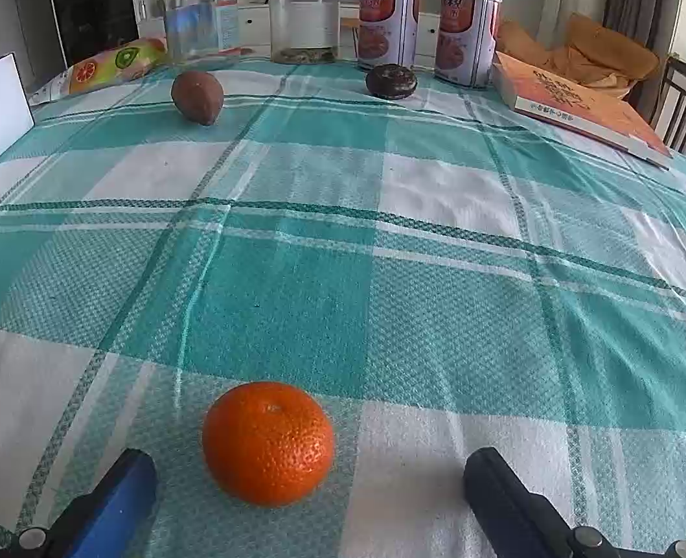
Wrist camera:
The depth of pixel (278, 290) is 15.6 centimetres.
Pixel (109, 123) lies at roughly 30.1 centimetres from the camera.
Between pixel (179, 473) and pixel (214, 129), the nearer to the camera turns out to be pixel (179, 473).
Seen from the camera, pixel (346, 431) lies at a depth of 11.5 centimetres.
Of the pair pixel (268, 317) and pixel (98, 34), the one farther out is pixel (98, 34).
Between pixel (179, 473) and pixel (278, 290), the distance is 8.0 centimetres.
